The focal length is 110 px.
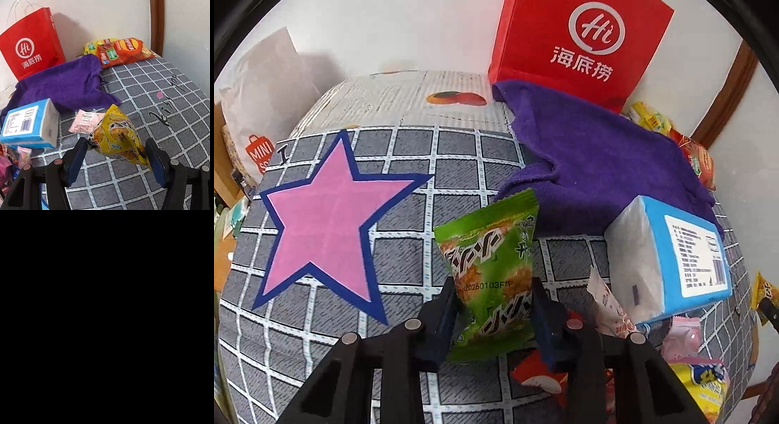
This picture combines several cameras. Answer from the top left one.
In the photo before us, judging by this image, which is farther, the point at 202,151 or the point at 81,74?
the point at 81,74

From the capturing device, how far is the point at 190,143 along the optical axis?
0.153 meters

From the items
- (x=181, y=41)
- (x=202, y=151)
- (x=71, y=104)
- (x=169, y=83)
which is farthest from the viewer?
(x=181, y=41)

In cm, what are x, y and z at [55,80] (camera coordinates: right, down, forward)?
(-17.5, -8.8, 36.8)

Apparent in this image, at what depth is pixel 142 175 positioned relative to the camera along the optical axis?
0.462 ft

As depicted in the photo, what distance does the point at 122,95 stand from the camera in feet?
0.865

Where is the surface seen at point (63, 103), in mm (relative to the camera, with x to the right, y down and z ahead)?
(-90, -4, 236)

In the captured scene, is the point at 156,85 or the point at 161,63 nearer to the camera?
the point at 156,85

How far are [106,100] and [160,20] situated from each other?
51.3 centimetres

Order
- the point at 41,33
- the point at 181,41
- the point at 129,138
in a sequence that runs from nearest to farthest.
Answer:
the point at 129,138, the point at 41,33, the point at 181,41

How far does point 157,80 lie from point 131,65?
111mm

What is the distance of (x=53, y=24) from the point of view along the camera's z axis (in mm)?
346

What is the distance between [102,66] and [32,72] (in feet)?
0.998

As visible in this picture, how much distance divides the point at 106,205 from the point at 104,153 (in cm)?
10.5

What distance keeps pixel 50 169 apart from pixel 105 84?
0.263 metres

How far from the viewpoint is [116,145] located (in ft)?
0.297

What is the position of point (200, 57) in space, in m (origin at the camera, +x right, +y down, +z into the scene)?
(0.352, -0.189, 0.283)

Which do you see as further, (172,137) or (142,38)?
(142,38)

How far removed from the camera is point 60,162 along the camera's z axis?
0.071 m

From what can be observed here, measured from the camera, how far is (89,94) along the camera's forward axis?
0.767ft

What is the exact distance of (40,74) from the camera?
1.258 ft

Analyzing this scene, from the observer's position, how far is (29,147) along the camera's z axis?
199 mm

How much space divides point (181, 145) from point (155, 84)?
169mm
